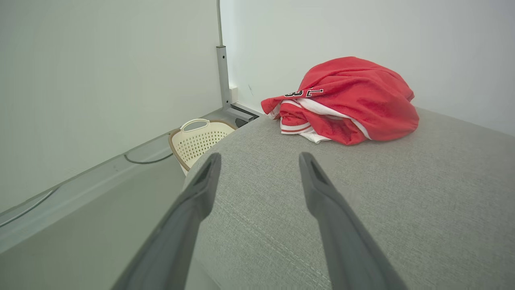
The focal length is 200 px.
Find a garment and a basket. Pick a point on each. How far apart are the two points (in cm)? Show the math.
Garment: at (346, 101), depth: about 29.0 cm
Basket: at (201, 138), depth: about 82.4 cm
Difference across the image: about 37.3 cm
Depth difference = 82.4 - 29.0 = 53.4 cm
Distance = sqrt(difference across the image^2 + depth difference^2) = sqrt(37.3^2 + 53.4^2) = 65.1 cm
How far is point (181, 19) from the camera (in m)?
0.710
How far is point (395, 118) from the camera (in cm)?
29.7
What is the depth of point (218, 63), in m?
0.928
